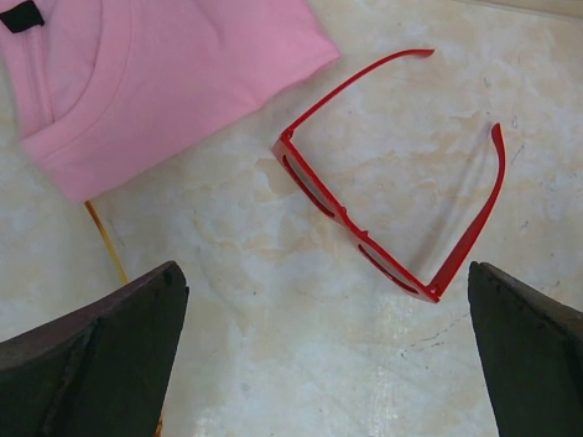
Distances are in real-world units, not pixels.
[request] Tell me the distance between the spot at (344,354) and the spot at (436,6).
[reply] ~26.8 cm
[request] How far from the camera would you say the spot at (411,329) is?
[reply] Close to 33.9 cm.
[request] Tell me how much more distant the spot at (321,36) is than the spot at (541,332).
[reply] Just about 21.4 cm.
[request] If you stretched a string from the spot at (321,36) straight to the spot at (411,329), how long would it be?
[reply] Just about 20.9 cm.
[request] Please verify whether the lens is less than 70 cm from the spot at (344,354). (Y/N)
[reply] Y.
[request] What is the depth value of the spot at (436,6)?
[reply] It's 36.1 cm away.
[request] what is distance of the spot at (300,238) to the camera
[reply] 32.8 cm or so.
